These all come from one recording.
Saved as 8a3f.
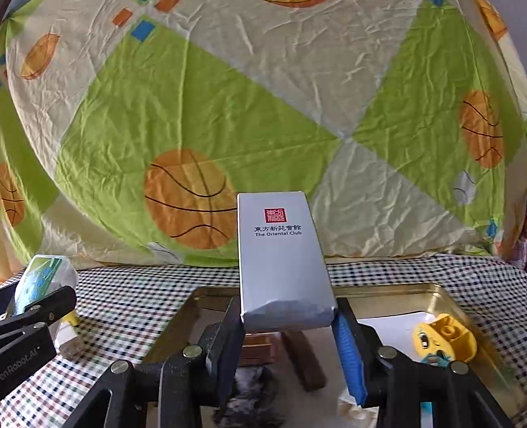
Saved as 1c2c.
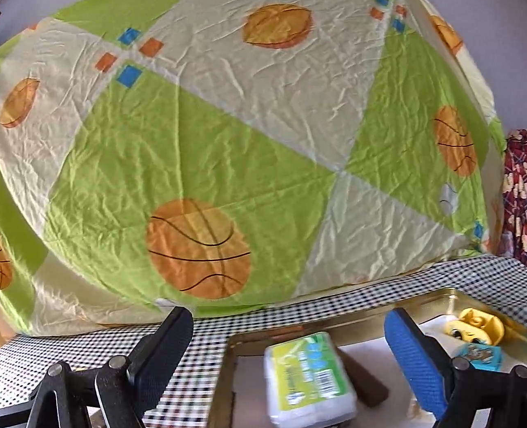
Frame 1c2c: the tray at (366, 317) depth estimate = 250 millimeters.
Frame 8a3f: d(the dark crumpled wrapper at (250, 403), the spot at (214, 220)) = 279 millimeters.
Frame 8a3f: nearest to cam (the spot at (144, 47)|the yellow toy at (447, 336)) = The yellow toy at (447, 336).
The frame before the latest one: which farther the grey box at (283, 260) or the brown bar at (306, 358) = The brown bar.
